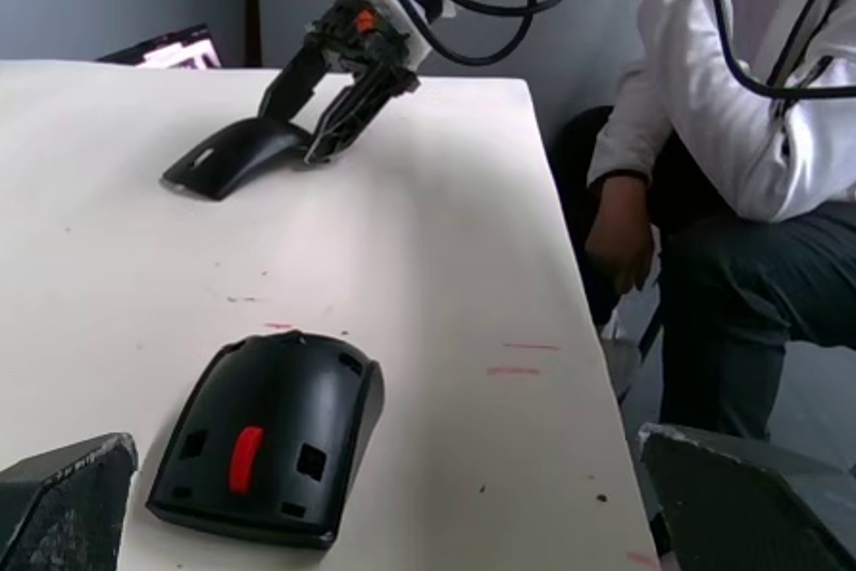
[request] I need the width of the mouse located at (276, 425).
[reply] 6.0 cm.
[request] The white jacket or the mouse located at (276, 425), farther from camera?
[reply] The white jacket.
